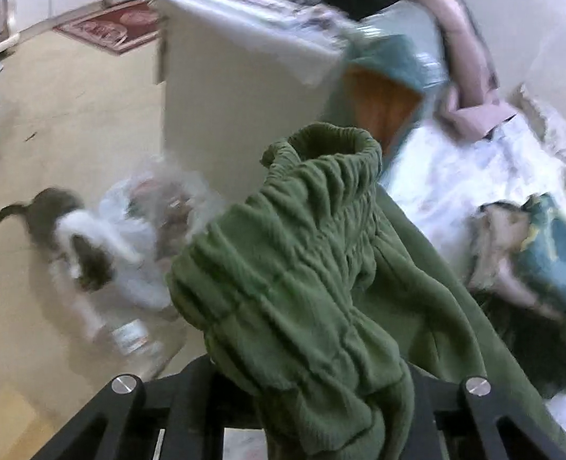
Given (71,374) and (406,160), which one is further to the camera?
(71,374)

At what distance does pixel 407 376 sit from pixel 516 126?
1219mm

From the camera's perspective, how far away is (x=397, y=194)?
38.9 cm

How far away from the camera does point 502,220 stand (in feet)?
1.090

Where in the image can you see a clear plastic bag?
(160, 213)

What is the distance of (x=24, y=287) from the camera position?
609 mm

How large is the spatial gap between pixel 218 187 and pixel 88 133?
2.009ft

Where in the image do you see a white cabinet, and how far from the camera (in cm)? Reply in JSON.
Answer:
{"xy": [244, 75], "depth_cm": 49.5}

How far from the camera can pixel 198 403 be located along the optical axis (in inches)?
2.58

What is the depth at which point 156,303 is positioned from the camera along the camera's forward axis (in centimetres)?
62.3

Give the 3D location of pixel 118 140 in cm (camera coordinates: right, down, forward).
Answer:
(-55.4, -29.0, 95.7)

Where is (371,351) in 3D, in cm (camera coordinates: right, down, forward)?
(2.0, 2.9, 7.1)

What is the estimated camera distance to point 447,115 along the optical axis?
0.604 metres

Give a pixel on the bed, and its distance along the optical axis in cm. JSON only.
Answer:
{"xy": [455, 191], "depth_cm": 47.1}

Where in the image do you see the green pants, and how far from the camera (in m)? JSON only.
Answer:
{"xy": [312, 275], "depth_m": 0.071}

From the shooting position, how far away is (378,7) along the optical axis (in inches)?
18.19

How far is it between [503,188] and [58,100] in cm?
150.6

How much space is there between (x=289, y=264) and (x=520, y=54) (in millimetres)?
1527

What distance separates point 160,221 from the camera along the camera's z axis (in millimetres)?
633

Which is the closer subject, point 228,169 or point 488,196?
point 488,196

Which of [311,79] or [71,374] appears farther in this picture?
[71,374]
